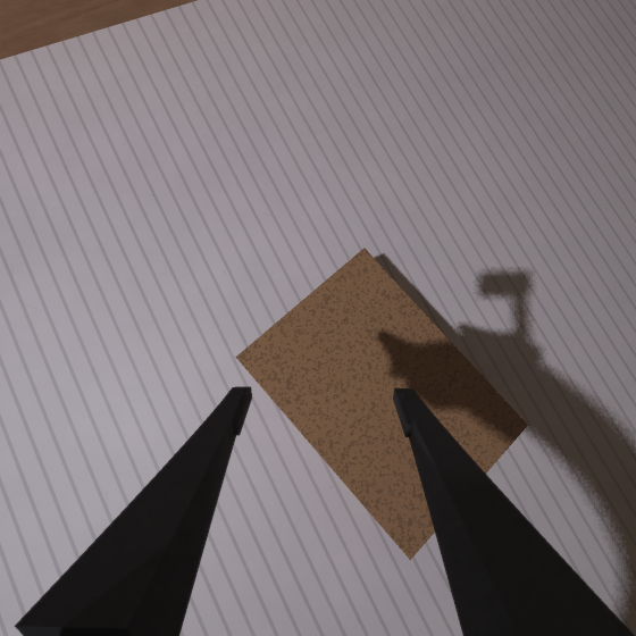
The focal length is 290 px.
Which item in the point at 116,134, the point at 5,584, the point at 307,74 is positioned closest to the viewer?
the point at 5,584

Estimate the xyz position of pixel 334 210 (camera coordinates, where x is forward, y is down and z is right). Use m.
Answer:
(0.392, -0.144, 0.022)

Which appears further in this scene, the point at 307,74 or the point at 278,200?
the point at 307,74

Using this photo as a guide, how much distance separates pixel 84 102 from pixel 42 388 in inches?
14.50

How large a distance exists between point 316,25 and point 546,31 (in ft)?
1.237

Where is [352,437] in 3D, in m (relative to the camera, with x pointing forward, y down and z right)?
(0.287, 0.118, 0.034)

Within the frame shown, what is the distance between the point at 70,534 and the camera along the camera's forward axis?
308 mm

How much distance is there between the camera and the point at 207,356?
34.8 cm

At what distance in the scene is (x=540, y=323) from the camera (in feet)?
1.286

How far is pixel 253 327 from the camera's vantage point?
358mm

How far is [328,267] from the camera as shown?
379 mm

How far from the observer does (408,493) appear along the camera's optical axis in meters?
0.283

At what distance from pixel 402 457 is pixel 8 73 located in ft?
2.220

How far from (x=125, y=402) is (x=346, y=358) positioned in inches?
10.12

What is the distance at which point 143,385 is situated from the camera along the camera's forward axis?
0.337m

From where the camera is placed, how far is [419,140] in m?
0.421

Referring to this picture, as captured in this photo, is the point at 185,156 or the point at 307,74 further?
the point at 307,74

